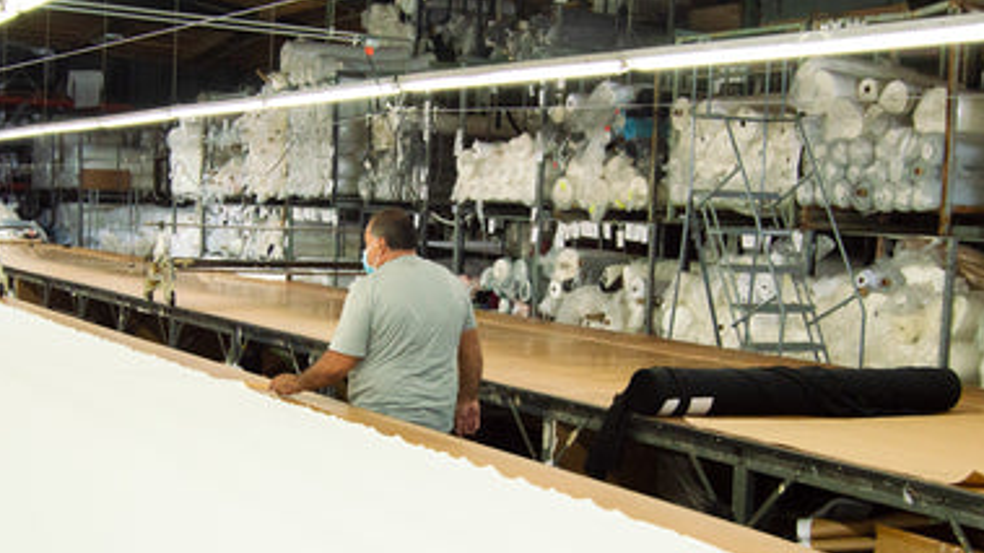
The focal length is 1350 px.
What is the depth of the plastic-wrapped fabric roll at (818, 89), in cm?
732.8
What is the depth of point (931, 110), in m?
6.86
